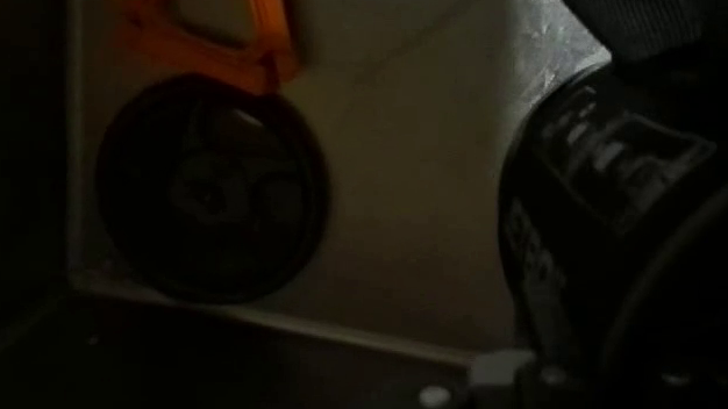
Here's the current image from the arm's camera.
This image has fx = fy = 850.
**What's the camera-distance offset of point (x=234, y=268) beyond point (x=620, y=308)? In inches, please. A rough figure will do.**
About 11 inches.

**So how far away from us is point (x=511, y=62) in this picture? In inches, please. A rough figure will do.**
It's about 14 inches away.

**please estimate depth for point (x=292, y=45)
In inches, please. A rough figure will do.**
Estimated at 14 inches.

